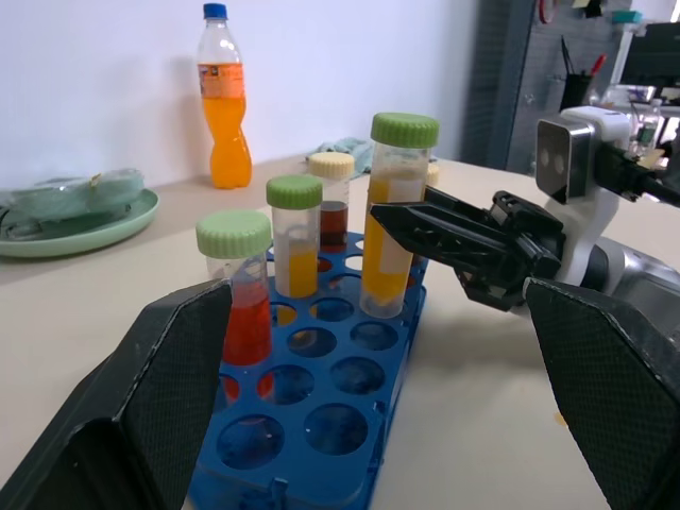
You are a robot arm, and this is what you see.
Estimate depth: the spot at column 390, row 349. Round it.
Somewhere near 22 cm.
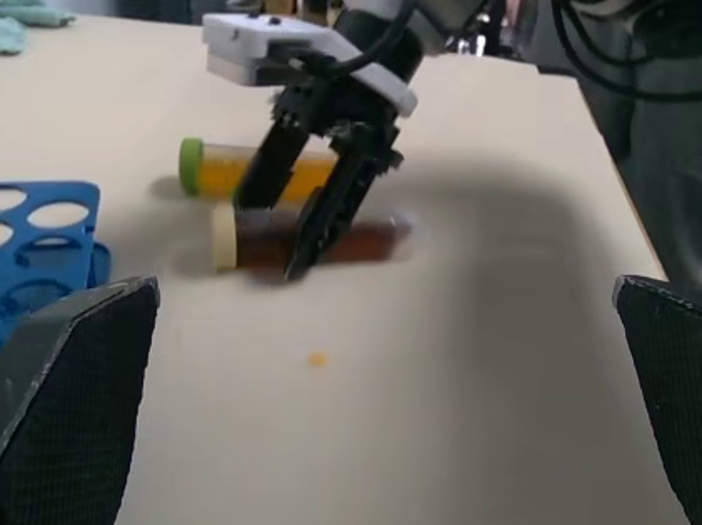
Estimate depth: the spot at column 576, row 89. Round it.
Somewhere near 65 cm.
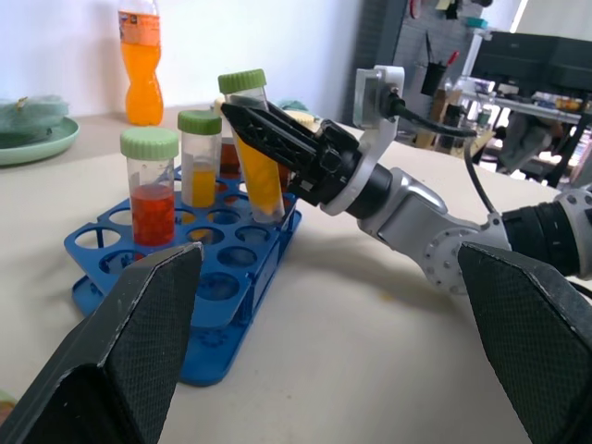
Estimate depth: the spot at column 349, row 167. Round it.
Somewhere near 26 cm.
